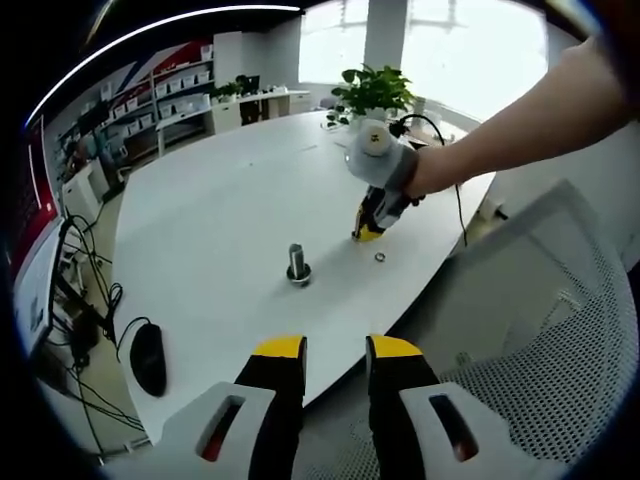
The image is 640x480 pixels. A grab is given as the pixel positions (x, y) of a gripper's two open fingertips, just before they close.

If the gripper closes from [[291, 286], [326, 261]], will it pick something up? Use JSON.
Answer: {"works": false, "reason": "misses"}

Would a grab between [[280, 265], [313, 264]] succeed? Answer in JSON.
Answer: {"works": true}

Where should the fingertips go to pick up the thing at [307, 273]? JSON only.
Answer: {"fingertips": [[280, 257], [314, 271]]}

